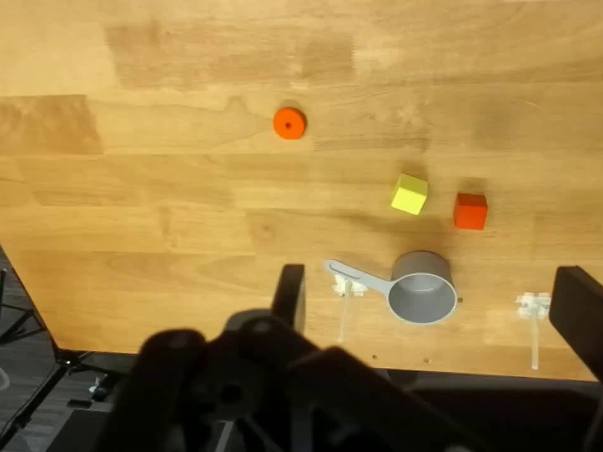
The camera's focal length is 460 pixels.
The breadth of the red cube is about 0.037 m.
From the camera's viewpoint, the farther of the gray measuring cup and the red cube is the gray measuring cup.
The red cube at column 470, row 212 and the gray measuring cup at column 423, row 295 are 0.149 m apart.
